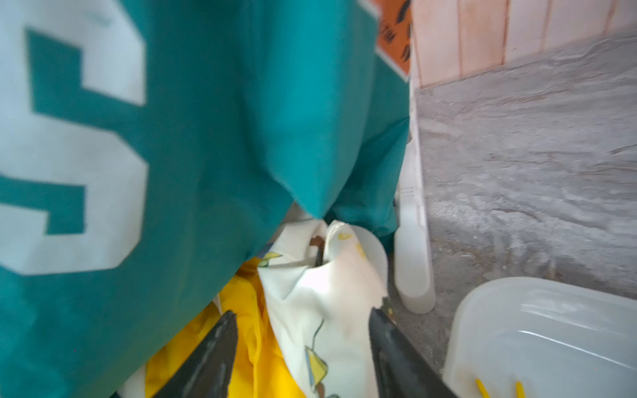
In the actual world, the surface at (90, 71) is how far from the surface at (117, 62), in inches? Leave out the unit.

0.3

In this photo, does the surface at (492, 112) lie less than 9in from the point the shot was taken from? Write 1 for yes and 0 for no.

0

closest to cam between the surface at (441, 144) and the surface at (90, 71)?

surface at (90, 71)

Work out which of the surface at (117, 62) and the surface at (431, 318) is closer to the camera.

surface at (117, 62)

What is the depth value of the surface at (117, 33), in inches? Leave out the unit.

2.5

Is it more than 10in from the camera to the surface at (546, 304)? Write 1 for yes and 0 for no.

0

